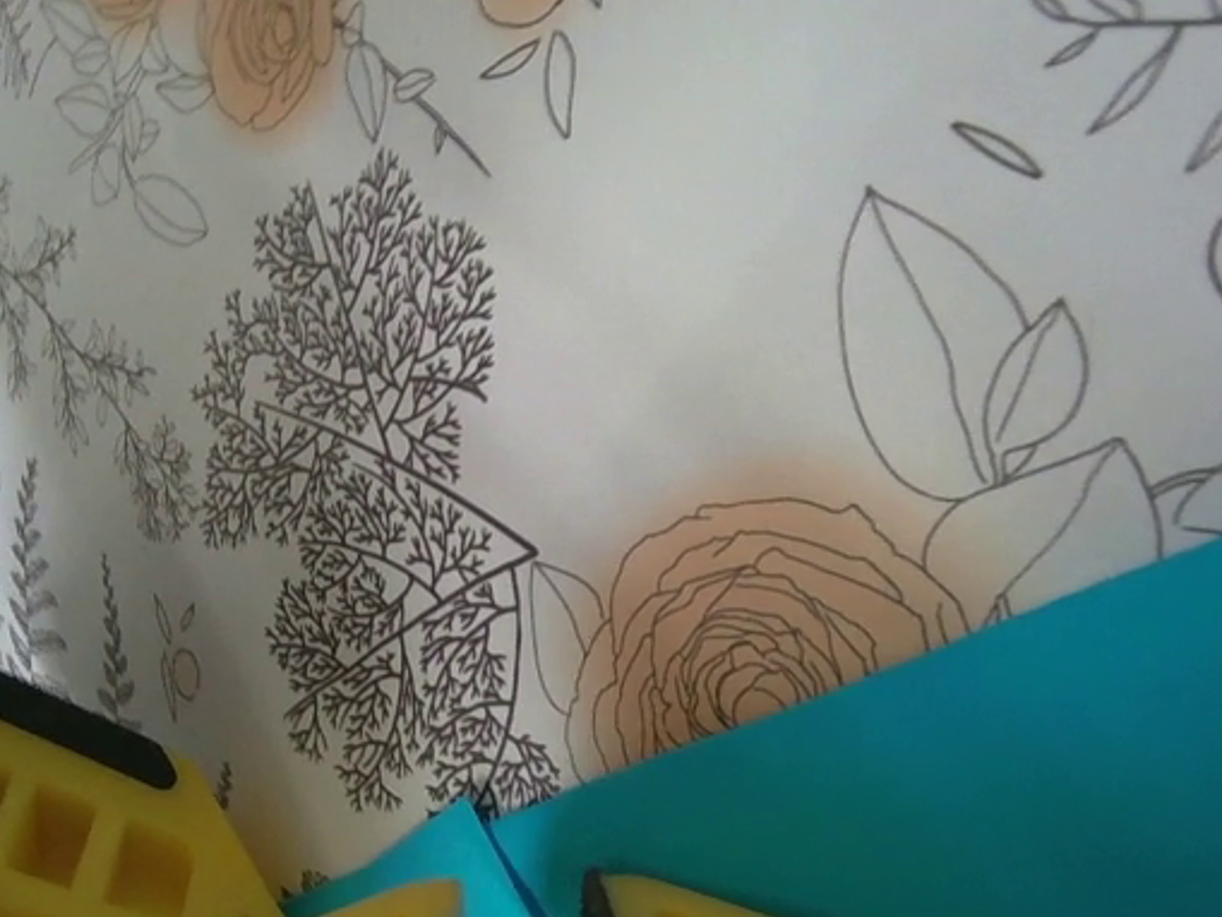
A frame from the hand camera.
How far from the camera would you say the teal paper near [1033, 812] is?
From the viewpoint of this photo, the teal paper near [1033, 812] is 6.8 centimetres away.
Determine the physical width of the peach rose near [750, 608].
The peach rose near [750, 608] is approximately 1.9 centimetres in width.
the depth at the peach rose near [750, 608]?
The distance from the camera to the peach rose near [750, 608] comes out to 8.4 centimetres.
